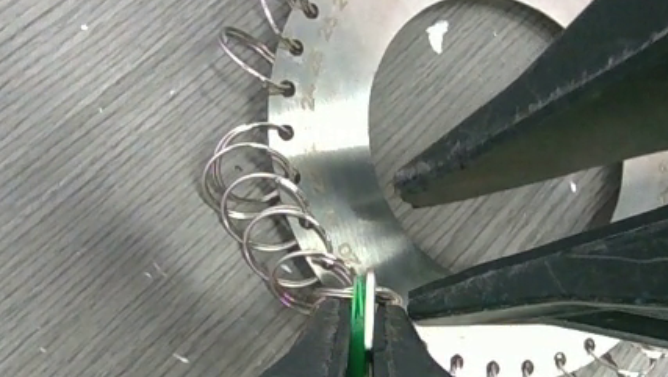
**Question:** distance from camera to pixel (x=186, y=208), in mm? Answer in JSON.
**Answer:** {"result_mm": 173}

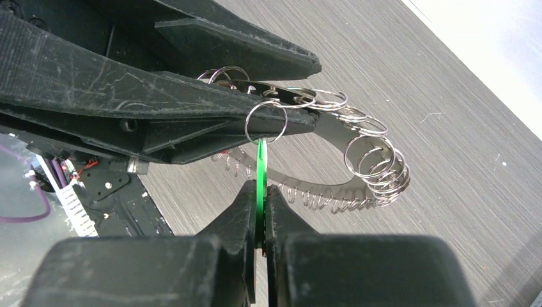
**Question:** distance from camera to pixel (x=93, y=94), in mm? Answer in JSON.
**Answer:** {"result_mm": 82}

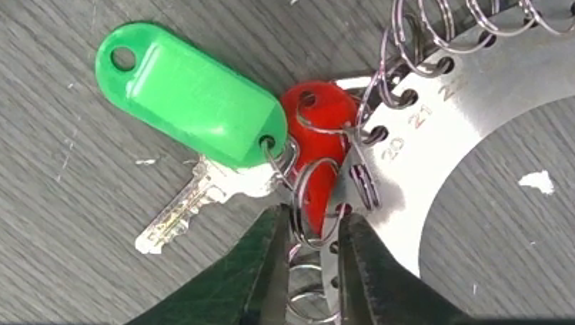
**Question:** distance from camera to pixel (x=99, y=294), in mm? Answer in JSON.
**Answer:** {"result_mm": 177}

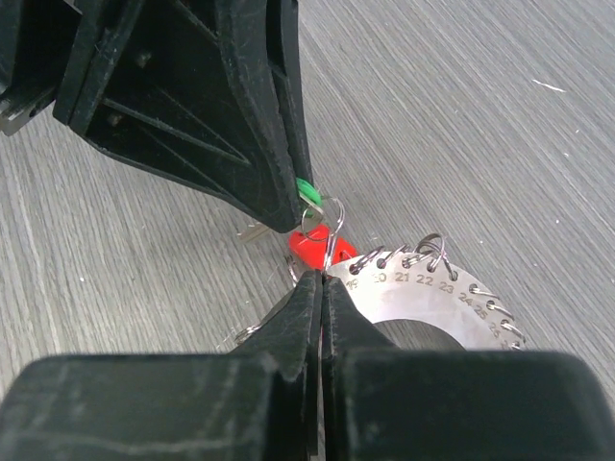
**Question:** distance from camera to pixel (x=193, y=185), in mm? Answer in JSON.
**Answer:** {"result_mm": 150}

